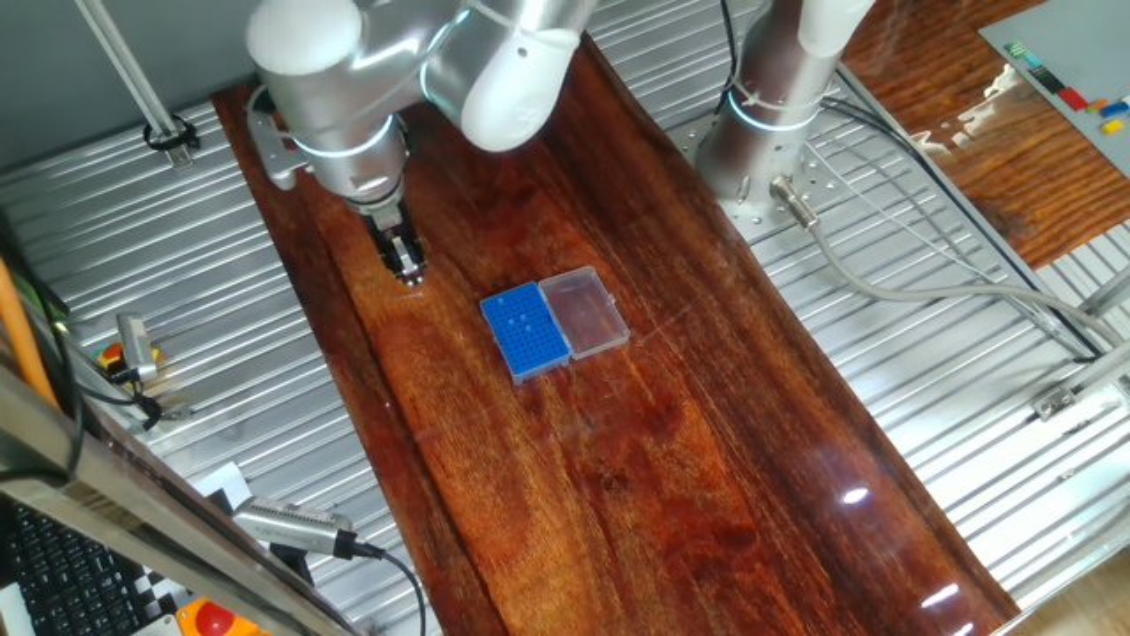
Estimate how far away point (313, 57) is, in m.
0.65
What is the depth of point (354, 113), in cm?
72.1
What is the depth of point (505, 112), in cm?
68.3
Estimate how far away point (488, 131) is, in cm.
69.2
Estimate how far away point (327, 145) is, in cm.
74.7
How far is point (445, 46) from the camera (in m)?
0.69
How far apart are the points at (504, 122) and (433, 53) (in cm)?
8.4
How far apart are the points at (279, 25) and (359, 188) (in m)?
0.21
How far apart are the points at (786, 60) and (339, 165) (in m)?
0.55
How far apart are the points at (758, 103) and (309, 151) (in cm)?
57.8
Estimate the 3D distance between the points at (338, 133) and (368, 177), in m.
0.07
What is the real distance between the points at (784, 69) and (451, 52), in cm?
48.0
